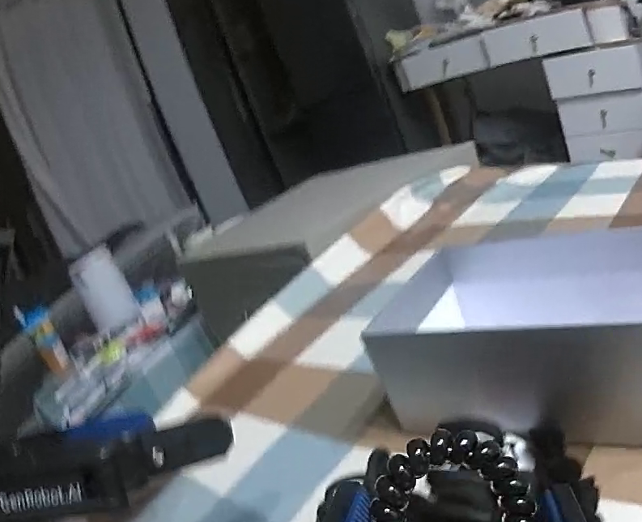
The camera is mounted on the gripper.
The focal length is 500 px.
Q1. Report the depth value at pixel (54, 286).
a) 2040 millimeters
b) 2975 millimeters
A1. a) 2040 millimeters

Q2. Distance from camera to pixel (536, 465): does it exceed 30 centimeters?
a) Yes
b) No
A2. b) No

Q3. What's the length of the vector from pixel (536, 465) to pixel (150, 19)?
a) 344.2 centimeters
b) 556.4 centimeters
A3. a) 344.2 centimeters

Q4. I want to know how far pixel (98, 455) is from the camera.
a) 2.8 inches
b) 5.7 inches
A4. b) 5.7 inches

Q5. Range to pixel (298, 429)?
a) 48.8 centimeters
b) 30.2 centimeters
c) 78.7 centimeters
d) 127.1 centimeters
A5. b) 30.2 centimeters

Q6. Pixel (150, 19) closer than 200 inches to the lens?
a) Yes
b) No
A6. a) Yes

